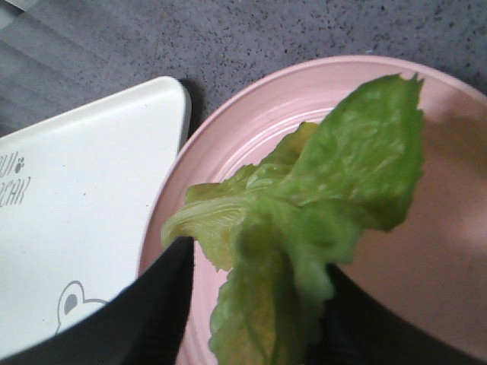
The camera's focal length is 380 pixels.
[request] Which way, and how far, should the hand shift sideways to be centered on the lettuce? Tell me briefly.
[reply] Maybe 1.4 cm to the right.
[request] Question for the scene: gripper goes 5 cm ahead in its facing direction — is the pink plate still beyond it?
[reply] No.
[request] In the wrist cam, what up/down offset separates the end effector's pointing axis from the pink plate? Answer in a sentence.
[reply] Shift 1.9 cm down to line up.
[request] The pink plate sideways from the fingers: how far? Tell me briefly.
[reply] Around 7.2 cm to the right.
